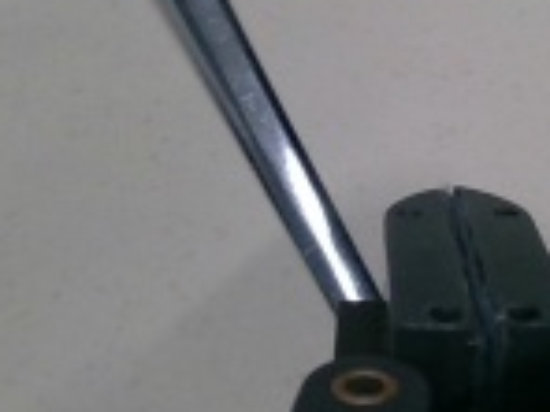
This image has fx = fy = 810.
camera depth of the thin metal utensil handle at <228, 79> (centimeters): 12.9
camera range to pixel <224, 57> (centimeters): 13.1
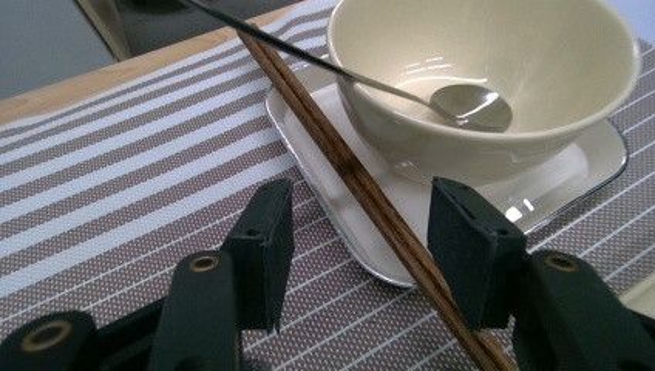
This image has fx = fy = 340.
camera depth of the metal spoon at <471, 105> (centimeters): 18.6
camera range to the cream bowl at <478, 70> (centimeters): 19.2
